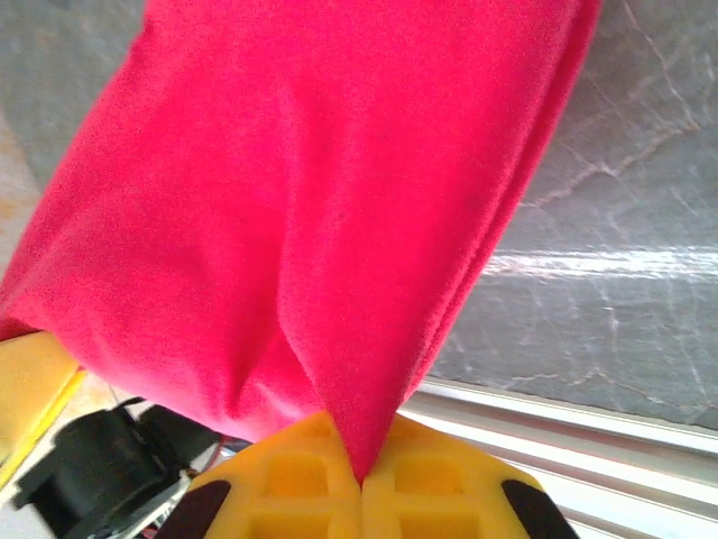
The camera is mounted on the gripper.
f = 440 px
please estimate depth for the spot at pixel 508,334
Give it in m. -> Along the camera's viewing axis, the spot at pixel 508,334 is 0.207m out.
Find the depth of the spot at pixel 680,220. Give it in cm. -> From where the picture was taken, the spot at pixel 680,220 is about 14.9cm away.
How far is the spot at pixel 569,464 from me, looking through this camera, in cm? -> Along the camera's viewing axis, the spot at pixel 569,464 is 21.3cm out.
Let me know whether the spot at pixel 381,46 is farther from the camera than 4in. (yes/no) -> Yes
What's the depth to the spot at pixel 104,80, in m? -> The camera is separated from the spot at pixel 104,80 by 0.329m.
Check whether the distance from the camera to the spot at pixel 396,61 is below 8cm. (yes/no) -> No
